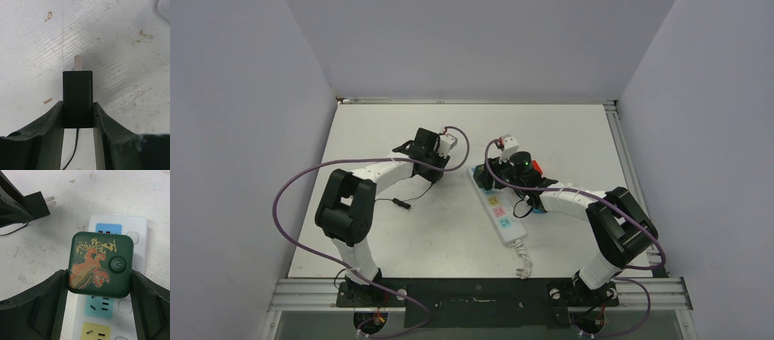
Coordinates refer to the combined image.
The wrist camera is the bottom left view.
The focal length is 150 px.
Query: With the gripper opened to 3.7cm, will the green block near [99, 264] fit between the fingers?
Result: No.
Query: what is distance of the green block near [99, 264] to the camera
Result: About 13.2cm.
